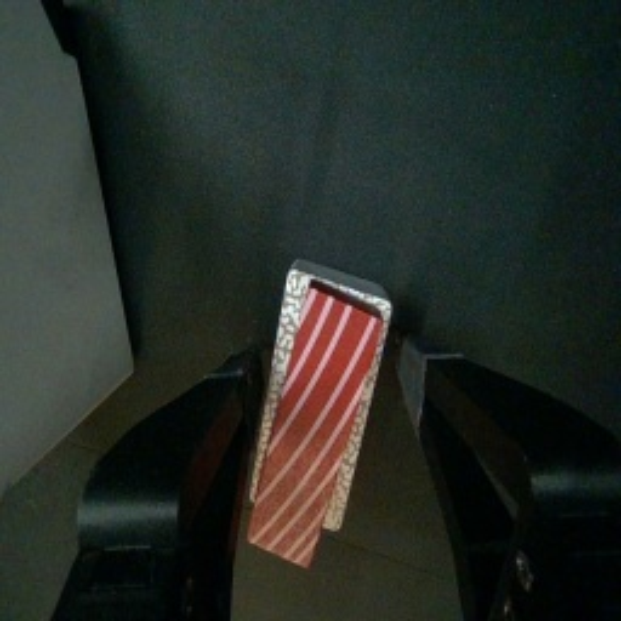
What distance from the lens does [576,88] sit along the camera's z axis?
0.136m

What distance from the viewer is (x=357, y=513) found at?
17.3 centimetres

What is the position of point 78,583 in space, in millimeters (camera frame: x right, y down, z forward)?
(-42, 37, 68)

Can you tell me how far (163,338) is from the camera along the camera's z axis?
6.54 inches

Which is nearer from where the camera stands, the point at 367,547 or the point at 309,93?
the point at 309,93

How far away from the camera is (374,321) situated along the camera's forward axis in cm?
12.6

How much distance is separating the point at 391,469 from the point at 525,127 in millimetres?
116

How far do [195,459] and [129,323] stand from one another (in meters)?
0.106

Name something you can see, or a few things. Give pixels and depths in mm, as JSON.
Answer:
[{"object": "salmon sushi", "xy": [328, 413], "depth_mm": 133}]

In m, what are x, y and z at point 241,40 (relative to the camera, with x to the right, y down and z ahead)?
(-0.027, -0.076, 0.143)

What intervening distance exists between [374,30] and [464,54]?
3.3 cm

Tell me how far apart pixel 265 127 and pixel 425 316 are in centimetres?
8.5

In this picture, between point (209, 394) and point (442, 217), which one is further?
point (442, 217)

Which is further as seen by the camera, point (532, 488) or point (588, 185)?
point (588, 185)

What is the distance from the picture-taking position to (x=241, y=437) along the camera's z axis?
0.393 ft

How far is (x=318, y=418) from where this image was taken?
133 millimetres

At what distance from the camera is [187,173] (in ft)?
0.502

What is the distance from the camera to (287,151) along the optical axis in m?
0.148
